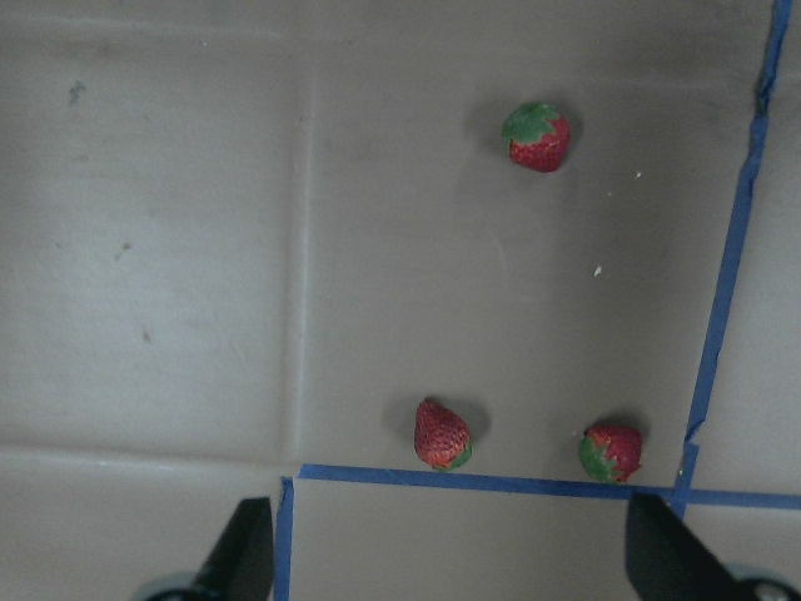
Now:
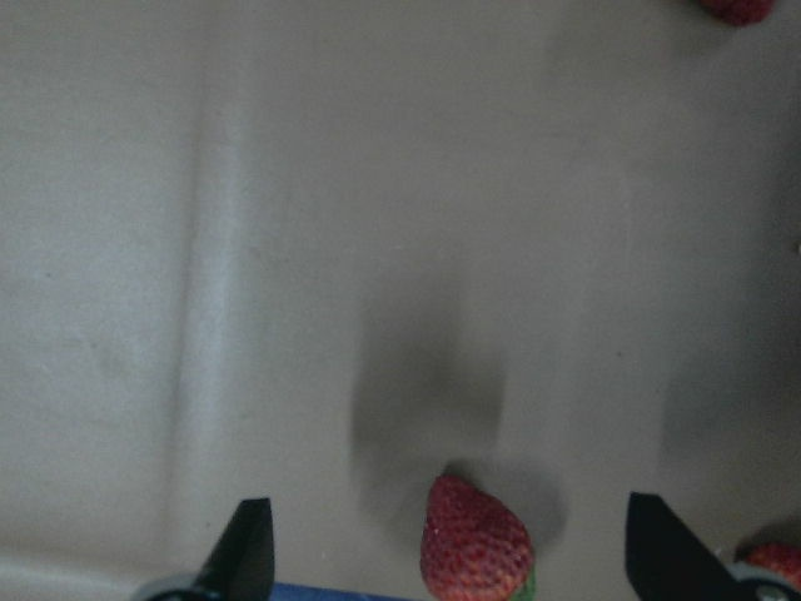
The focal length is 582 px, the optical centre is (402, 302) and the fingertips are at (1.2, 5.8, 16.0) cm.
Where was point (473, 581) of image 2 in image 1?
[439, 447]
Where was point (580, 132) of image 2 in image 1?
[475, 226]
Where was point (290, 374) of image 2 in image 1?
[341, 358]
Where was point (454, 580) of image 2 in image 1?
[430, 448]
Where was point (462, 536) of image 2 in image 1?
[432, 427]
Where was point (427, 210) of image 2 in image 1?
[403, 271]
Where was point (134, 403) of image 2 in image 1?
[262, 377]
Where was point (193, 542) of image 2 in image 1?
[295, 448]
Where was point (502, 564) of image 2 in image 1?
[452, 438]
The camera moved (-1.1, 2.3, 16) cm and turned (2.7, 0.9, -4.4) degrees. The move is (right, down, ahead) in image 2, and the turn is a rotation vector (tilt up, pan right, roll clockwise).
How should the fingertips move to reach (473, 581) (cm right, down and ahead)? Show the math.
Same point in image 1: (439, 447)
Lens distortion: small
Without the rotation = (439, 447) rotated by (-2.7, -0.9, 4.4) degrees = (418, 478)
Shift in y = 478 − 581 = -103 px
Pixels from centre = 478 − 302 = 176 px
Depth = (focal length × move down − pixels from centre × move ahead) / shift = (582 × 2.3 − 176 × 16) / (-103) = (1338.6 − 2816) / (-103) = -1477.4 / (-103) = 14.3 cm
Right of the camera = (x − centre x) × depth / focal length = (473 − 402) × 14.3 / 582 = 1.7 cm
Down from the camera = (y − centre y) × depth / focal length = (581 − 302) × 14.3 / 582 = 6.9 cm
From the fingertips = (right, down, depth) − fingertips = (1.7, 6.9, 14.3) − (1.2, 5.8, 16.0) = (0.5, 1.1, -1.7) cm
Between the fingers? yes
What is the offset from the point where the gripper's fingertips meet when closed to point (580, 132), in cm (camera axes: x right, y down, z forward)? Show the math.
Same point in image 1: (475, 226)
Lens distortion: small
Without the rotation = (475, 226) rotated by (-2.7, -0.9, 4.4) degrees = (470, 259)
Shift in y = 259 − 132 = 127 px
Pixels from centre = 259 − 302 = -43 px
Depth = (focal length × move down − pixels from centre × move ahead) / shift = (582 × 2.3 − (-43) × 16) / 127 = (1338.6 − (-688)) / 127 = 2026.6 / 127 = 16.0 cm
Right of the camera = (x − centre x) × depth / focal length = (580 − 402) × 16.0 / 582 = 4.9 cm
Down from the camera = (y − centre y) × depth / focal length = (132 − 302) × 16.0 / 582 = -4.7 cm
From the fingertips = (right, down, depth) − fingertips = (4.9, -4.7, 16.0) − (1.2, 5.8, 16.0) = (3.7, -10.5, 0.0) cm
Between the fingers? no
